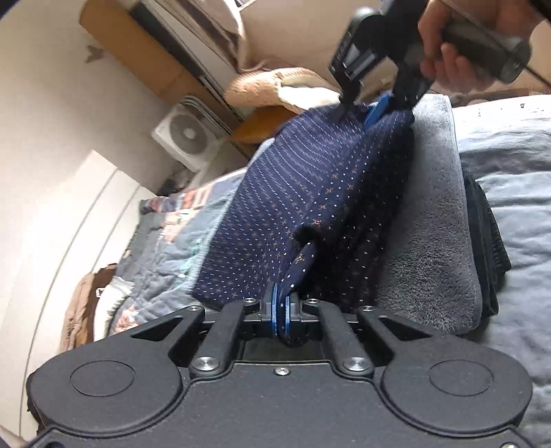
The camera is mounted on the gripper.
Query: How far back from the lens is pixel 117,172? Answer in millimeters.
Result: 1180 millimeters
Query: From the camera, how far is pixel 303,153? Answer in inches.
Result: 12.0 inches
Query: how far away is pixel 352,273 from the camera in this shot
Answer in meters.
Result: 0.191 meters
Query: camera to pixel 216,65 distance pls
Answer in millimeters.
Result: 1181 millimeters
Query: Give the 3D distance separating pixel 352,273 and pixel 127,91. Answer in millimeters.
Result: 1608 millimeters
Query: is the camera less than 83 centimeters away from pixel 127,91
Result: no
